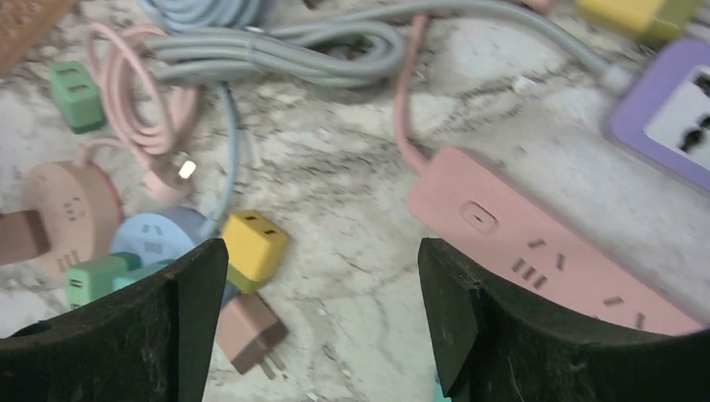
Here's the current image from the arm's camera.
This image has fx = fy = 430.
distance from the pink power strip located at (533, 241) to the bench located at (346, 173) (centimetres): 12
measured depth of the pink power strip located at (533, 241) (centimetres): 21
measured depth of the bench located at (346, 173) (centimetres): 28
